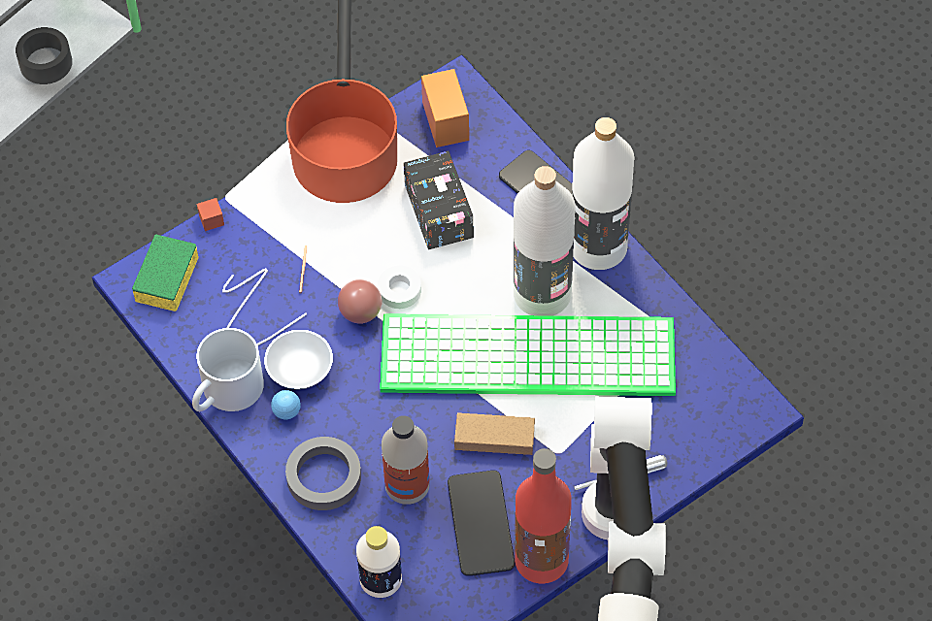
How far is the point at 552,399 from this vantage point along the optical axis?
3617 millimetres

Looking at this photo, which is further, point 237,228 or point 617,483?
point 237,228

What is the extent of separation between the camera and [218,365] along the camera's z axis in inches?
143.78

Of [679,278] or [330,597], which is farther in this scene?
[679,278]

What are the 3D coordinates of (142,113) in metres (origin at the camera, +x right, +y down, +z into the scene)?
(-0.622, -0.380, 4.725)

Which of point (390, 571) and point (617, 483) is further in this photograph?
point (390, 571)

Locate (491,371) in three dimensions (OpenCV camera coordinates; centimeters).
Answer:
(3.8, 8.9, 362.4)

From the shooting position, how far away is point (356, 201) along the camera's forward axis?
12.489 ft

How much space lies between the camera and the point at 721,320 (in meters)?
4.462

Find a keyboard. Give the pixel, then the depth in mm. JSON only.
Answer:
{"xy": [528, 354], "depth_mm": 3642}

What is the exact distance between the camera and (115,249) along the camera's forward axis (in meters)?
4.561

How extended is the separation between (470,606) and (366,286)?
51.8cm

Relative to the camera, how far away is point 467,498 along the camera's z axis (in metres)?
3.525

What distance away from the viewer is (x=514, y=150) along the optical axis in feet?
12.645

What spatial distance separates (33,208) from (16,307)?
219 millimetres

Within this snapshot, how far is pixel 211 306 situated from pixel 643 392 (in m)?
0.665

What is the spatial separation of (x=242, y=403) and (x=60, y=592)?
0.778 m

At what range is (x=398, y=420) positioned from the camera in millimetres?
3402
